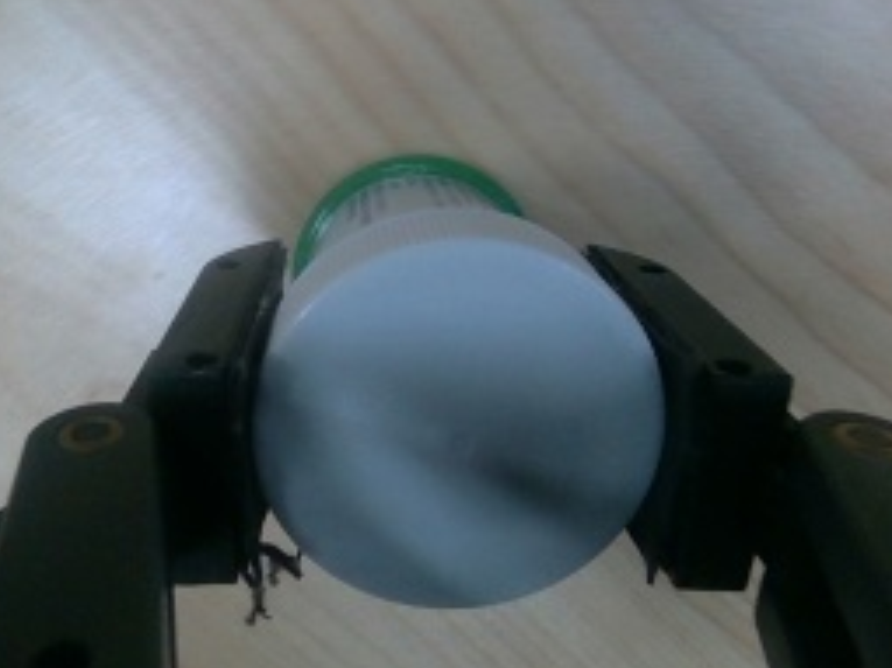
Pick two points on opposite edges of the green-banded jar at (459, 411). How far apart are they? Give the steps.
Real size ≈ 4.3 cm
Opposite edges: (402, 600), (520, 215)
Size in the image = √((520 - 402)² + (600 - 215)²) = 403 px
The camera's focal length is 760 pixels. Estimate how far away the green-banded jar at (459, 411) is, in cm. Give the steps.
Distance = focal length × real size / size in the image = 760 × 4.3 / 403 = 8.1 cm
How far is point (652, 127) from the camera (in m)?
0.119
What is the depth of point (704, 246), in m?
0.124
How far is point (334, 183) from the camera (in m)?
0.121
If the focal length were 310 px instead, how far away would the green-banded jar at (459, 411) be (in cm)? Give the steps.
Distance = focal length × real size / size in the image = 310 × 4.3 / 403 = 3.3 cm
